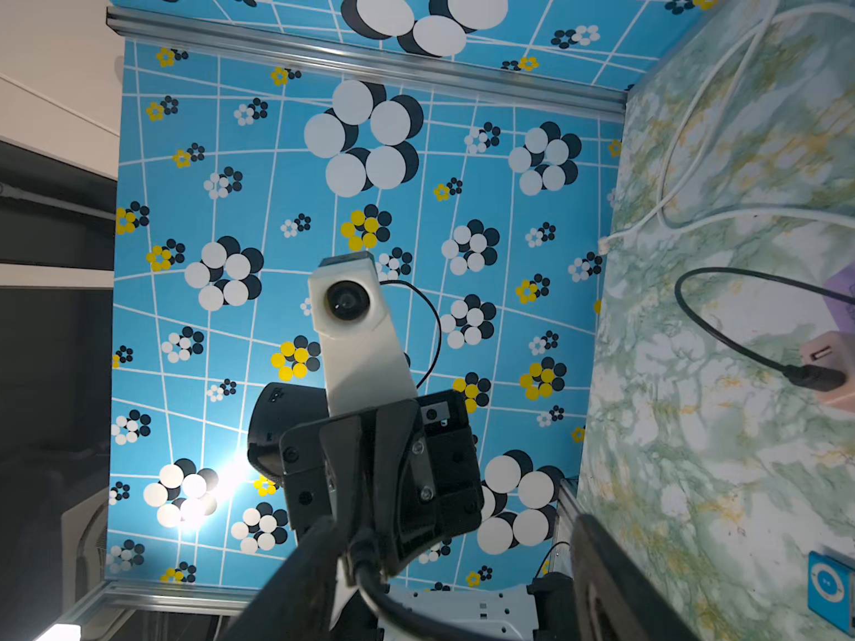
**Question:** How far away does the black plug @ (x=824, y=379) sit from the point where this was shot?
**Answer:** ~0.217 m

**Question:** left/right distance from the fingertips to the black plug @ (x=824, y=379)
**Answer:** 0.220 m right

